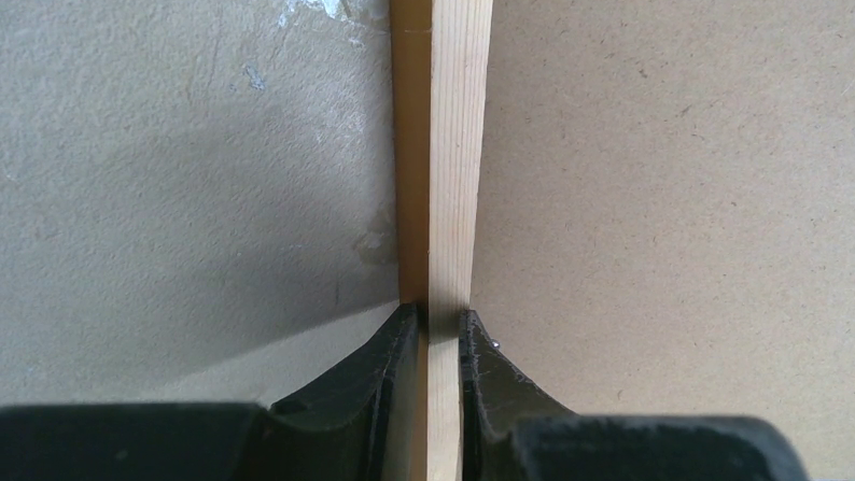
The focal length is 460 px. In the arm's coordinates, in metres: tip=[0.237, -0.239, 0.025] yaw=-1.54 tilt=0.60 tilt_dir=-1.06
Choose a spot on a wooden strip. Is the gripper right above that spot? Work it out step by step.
Wooden strip: pixel (461, 12)
Going straight down, the gripper lands at: (439, 315)
Offset right in the picture: about 0.008 m
Offset up in the picture: about 0.087 m
Picture right, in the arm's axes = (cos(yaw), sin(yaw)) = (cos(-1.54), sin(-1.54)) = (0.031, -1.000)
Picture up, in the arm's axes = (-sin(yaw), cos(yaw)) = (1.000, 0.031)
Move = offset right * picture right + offset up * picture up = 0.008 * (0.031, -1.000) + 0.087 * (1.000, 0.031) = (0.087, -0.005) m
New position = tip + move = (0.237, -0.239) + (0.087, -0.005) = (0.324, -0.244) m
Distance to move = sqrt(0.087^2 + (-0.005)^2) = 0.087 m
Lined up (within 0.02 m)? 0.087 >= 0.02, so no
